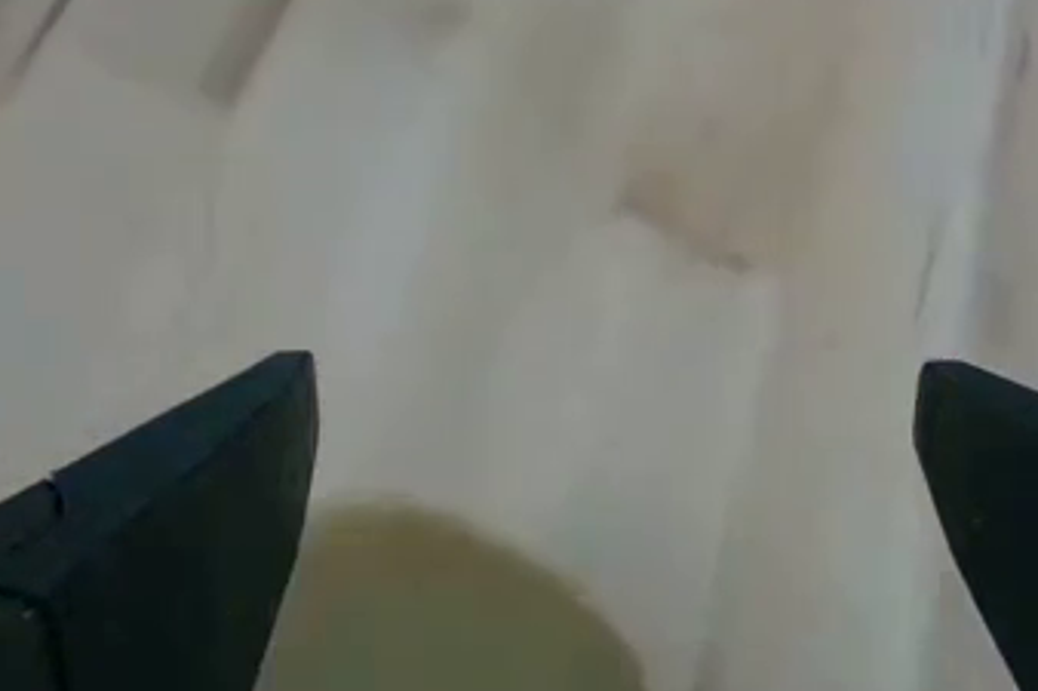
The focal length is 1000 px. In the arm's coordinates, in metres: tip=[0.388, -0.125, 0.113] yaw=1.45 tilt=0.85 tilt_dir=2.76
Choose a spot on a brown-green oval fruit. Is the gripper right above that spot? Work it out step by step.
Brown-green oval fruit: pixel (452, 646)
Where the gripper would land: (441, 536)
Gap right in the picture ≈ 0.004 m
Gap up in the picture ≈ -0.021 m
Picture right, in the arm's axes = (cos(yaw), sin(yaw)) = (cos(1.45), sin(1.45)) = (0.121, 0.993)
Picture up, in the arm's axes = (-sin(yaw), cos(yaw)) = (-0.993, 0.121)
Move = gap right · picture right + gap up · picture up = 0.004 · (0.121, 0.993) + (-0.021) · (-0.993, 0.121) = (0.021, 0.001) m
Target = tip + move = (0.388, -0.125) + (0.021, 0.001) = (0.409, -0.124) m
Length of the move = √(0.021² + 0.001²) = 0.021 m
Lined up (within 0.02 m)? 0.021 ≥ 0.02, so no
